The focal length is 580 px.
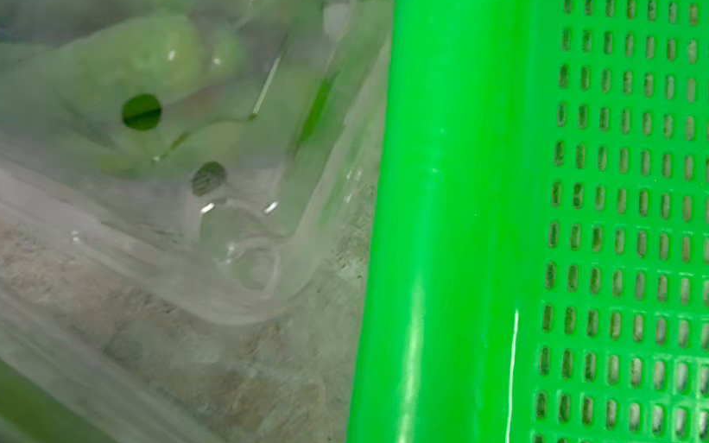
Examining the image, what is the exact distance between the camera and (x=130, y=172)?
182 millimetres

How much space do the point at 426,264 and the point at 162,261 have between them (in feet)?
0.390

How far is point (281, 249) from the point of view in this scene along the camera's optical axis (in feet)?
0.584

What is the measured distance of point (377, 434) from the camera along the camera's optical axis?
0.261ft

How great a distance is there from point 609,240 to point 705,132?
4.5 cm

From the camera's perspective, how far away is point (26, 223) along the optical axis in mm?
183

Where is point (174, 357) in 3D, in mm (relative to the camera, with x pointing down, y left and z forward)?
(37, 52, 176)

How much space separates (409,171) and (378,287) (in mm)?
16

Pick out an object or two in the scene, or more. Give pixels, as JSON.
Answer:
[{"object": "clear container", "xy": [238, 281]}]

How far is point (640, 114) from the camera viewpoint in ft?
0.565

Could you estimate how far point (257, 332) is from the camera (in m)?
0.176

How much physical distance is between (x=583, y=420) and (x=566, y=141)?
0.250 ft

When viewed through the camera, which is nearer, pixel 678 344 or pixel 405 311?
pixel 405 311

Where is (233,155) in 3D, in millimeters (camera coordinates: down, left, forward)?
(-19, 37, 181)

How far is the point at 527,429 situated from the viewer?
16.0 centimetres

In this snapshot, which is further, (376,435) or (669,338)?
(669,338)

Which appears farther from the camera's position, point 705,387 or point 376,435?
point 705,387

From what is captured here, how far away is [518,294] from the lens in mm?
165
